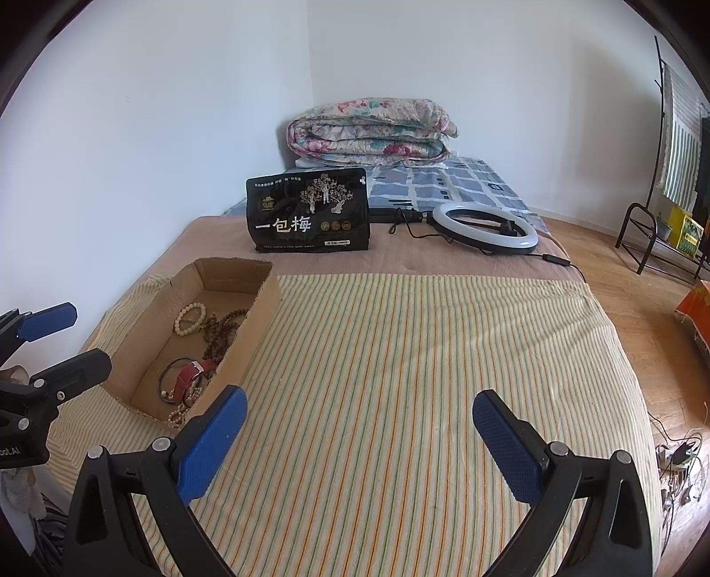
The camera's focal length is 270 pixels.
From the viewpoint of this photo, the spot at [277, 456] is 22.9 centimetres away.
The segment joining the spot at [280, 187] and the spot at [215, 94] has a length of 57.2 centimetres.
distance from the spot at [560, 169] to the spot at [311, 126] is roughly 153.2 centimetres
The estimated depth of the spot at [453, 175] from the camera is 98.7 centimetres.
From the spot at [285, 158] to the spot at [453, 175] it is 77.7 centimetres.
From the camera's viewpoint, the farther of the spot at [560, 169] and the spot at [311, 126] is the spot at [560, 169].
